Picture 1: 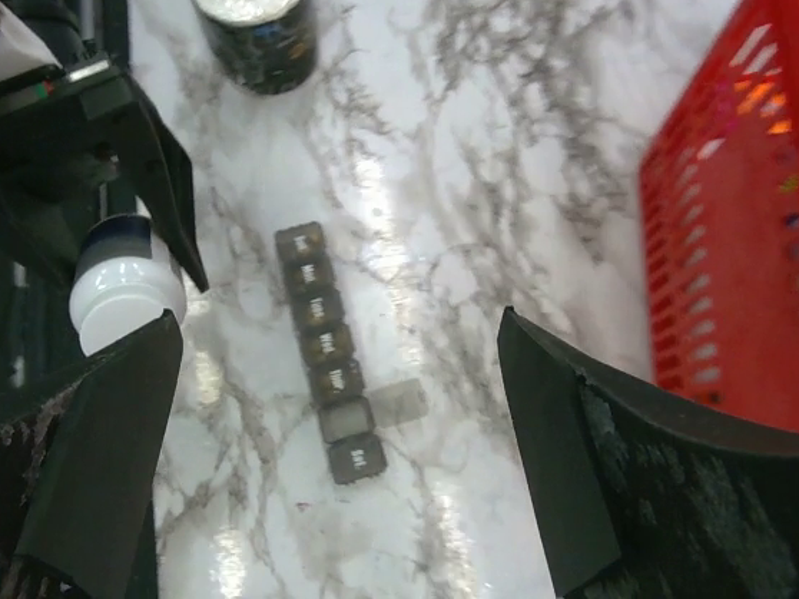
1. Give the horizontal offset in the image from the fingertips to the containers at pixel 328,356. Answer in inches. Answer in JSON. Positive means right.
{"right_in": -0.7}
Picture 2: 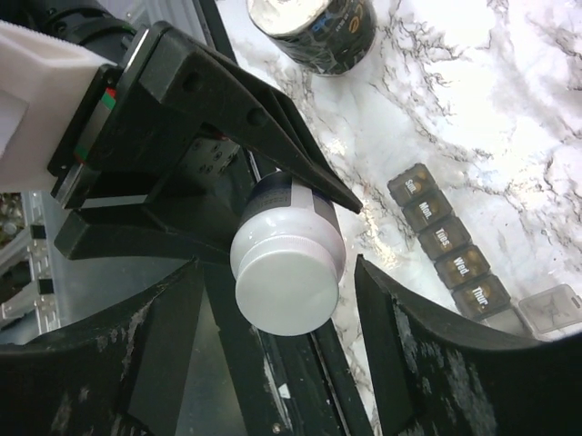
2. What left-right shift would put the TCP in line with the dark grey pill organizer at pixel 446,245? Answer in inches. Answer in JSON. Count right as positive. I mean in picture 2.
{"right_in": 5.5}
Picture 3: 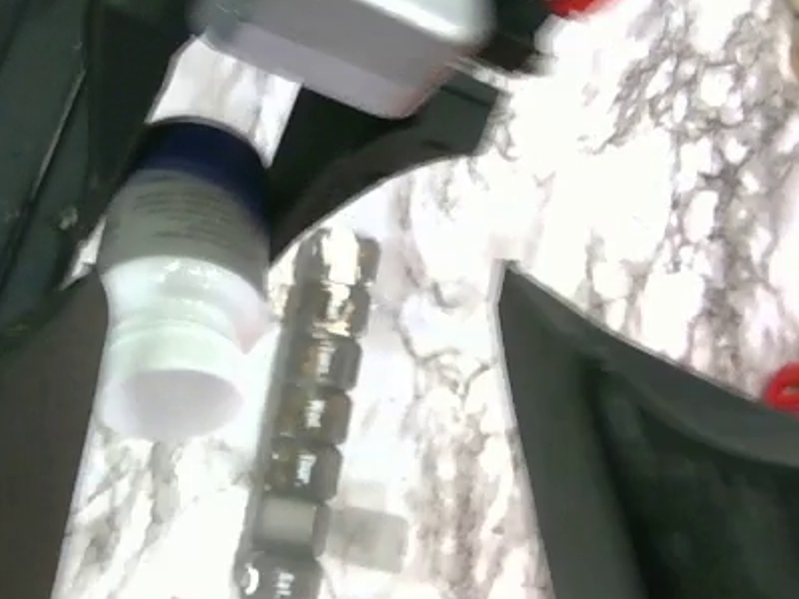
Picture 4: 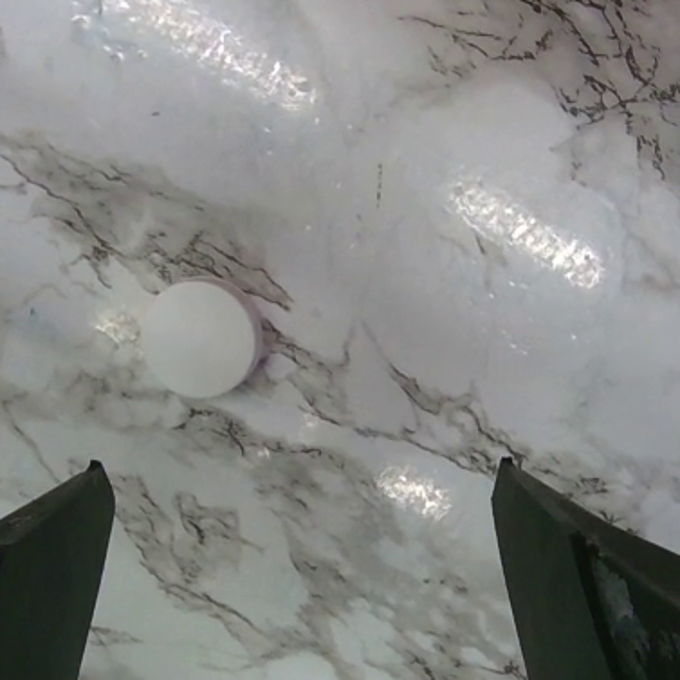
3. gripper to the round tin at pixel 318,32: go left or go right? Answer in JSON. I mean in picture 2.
{"answer": "right"}
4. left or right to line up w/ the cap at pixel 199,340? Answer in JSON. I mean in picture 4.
{"answer": "left"}
